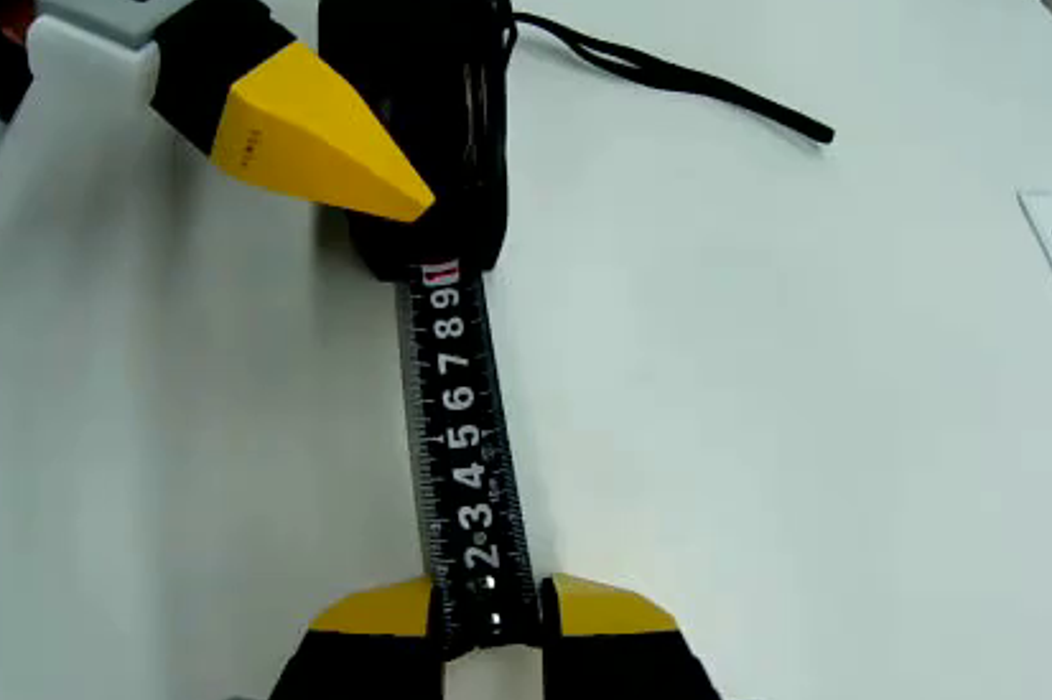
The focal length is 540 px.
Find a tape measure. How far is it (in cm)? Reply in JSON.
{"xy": [467, 487], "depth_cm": 11.7}
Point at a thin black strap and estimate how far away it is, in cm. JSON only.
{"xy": [620, 59], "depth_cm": 19.8}
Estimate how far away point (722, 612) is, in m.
0.116
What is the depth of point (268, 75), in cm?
8.7
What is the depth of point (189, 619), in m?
0.114
